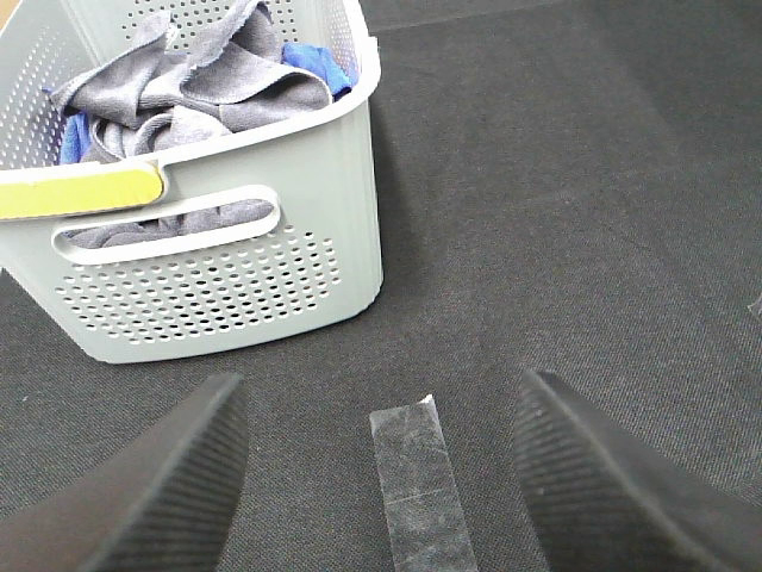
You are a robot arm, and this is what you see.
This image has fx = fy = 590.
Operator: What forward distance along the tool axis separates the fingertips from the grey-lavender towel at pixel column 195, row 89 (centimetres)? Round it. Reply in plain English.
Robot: The gripper's remaining advance to be level with the grey-lavender towel at pixel column 195, row 89 is 38 cm.
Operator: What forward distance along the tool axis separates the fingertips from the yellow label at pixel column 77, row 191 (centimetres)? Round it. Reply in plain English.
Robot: The gripper's remaining advance to be level with the yellow label at pixel column 77, row 191 is 18 cm.
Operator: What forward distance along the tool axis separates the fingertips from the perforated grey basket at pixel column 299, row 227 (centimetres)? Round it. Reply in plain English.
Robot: The gripper's remaining advance to be level with the perforated grey basket at pixel column 299, row 227 is 23 cm.
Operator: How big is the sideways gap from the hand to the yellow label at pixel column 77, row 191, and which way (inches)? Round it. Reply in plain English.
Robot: The TCP must translate sideways to align with the yellow label at pixel column 77, row 191, by 6 in left.
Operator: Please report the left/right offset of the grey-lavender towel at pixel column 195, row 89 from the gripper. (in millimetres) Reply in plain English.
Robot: The left/right gap between the gripper fingers and the grey-lavender towel at pixel column 195, row 89 measures 137 mm left.
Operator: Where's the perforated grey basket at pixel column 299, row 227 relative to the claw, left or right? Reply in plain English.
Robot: Relative to the gripper, the perforated grey basket at pixel column 299, row 227 is on the left.
